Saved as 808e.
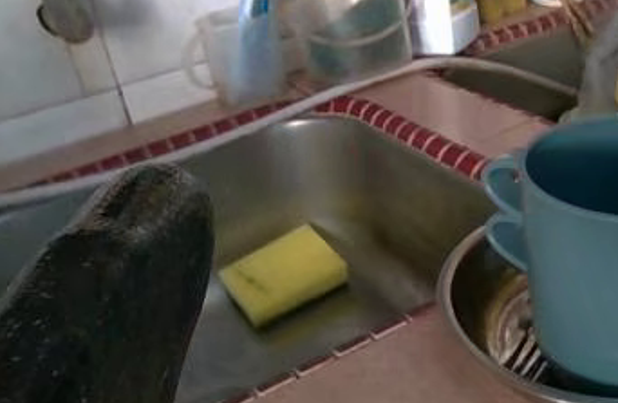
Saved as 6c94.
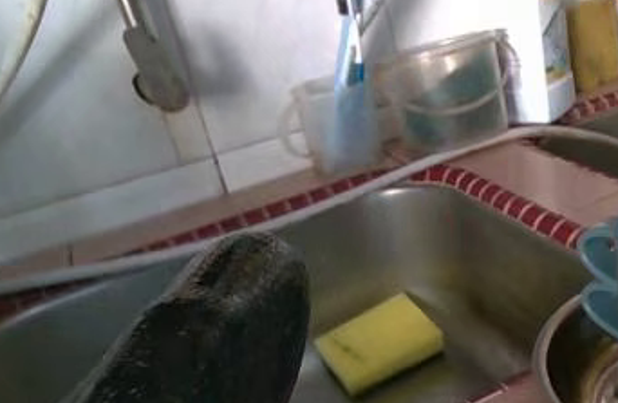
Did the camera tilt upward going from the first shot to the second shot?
yes
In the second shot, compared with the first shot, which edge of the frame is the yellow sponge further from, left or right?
left
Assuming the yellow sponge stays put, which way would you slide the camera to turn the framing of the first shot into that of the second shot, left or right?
left
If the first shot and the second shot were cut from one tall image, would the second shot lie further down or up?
up
